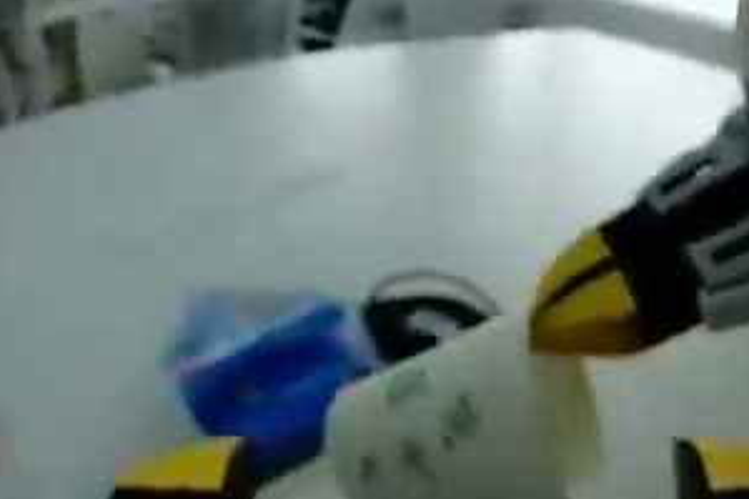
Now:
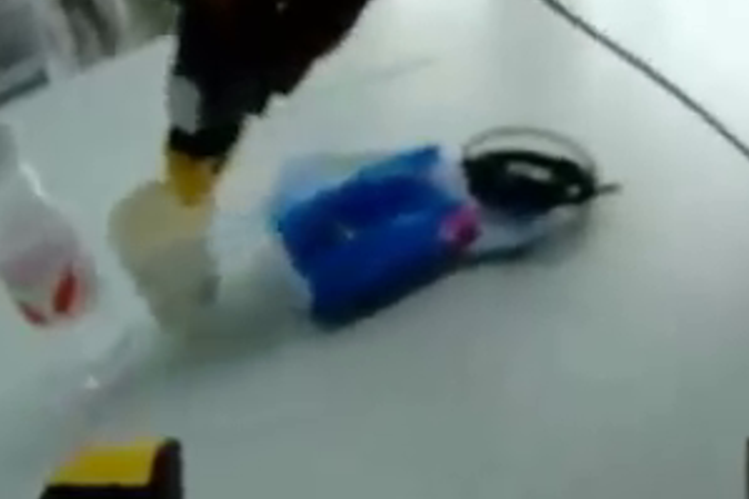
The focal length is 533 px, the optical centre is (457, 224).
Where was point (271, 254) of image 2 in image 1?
[174, 410]
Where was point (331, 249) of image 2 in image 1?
[237, 410]
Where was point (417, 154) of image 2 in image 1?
[322, 311]
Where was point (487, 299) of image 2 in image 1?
hidden
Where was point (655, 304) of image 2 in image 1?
hidden
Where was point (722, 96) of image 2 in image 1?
hidden
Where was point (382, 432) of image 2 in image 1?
out of view
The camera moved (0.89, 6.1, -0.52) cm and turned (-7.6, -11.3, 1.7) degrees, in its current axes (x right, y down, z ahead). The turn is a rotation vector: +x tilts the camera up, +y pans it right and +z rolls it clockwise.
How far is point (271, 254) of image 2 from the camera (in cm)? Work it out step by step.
Same point in image 1: (174, 410)
Lens distortion: too large to triangulate
Depth ~ 36.8 cm
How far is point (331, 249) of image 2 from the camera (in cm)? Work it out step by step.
Same point in image 1: (237, 410)
Lens distortion: too large to triangulate
Depth ~ 32.4 cm
